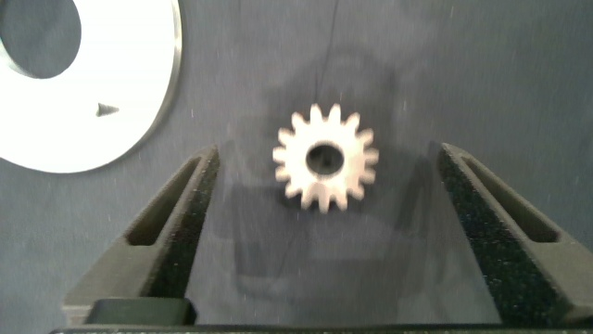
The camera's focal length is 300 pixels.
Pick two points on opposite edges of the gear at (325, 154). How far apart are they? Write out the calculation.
Physical size ~ 3.9 cm
Edge pixels: (316, 198), (337, 104)
Size in the image = sqrt((337 - 316)**2 + (198 - 104)**2) = 96 px
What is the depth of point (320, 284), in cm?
16.1
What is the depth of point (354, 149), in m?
0.12
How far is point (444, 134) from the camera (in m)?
0.14
